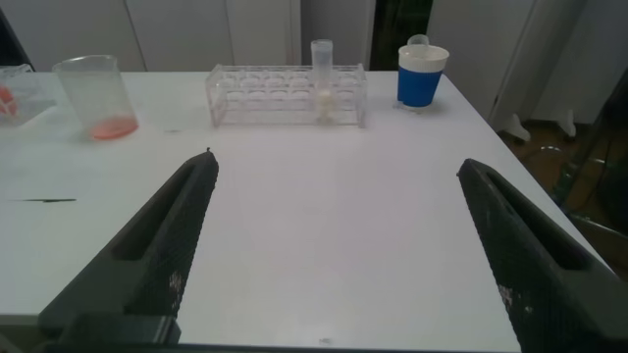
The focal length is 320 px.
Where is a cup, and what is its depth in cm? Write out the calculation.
Location: (424, 57)
Endpoints: (404, 105), (428, 40)
Size in the image = sqrt((428 - 404)^2 + (105 - 40)^2) = 69 px
True size ≈ 10.6 cm
Distance = focal length * true size / size in the image = 320 * 10.6 / 69 = 49.2 cm
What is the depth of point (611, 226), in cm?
121.3
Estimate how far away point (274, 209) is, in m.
0.357
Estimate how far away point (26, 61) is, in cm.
124.4
